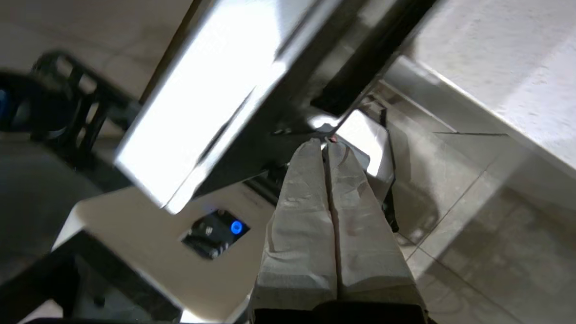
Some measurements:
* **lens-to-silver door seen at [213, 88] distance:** 92 millimetres
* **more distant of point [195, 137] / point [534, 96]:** Point [534, 96]
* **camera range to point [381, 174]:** 959 millimetres
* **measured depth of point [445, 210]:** 1140 millimetres
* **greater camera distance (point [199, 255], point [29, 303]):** Point [199, 255]
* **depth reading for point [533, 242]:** 1064 millimetres
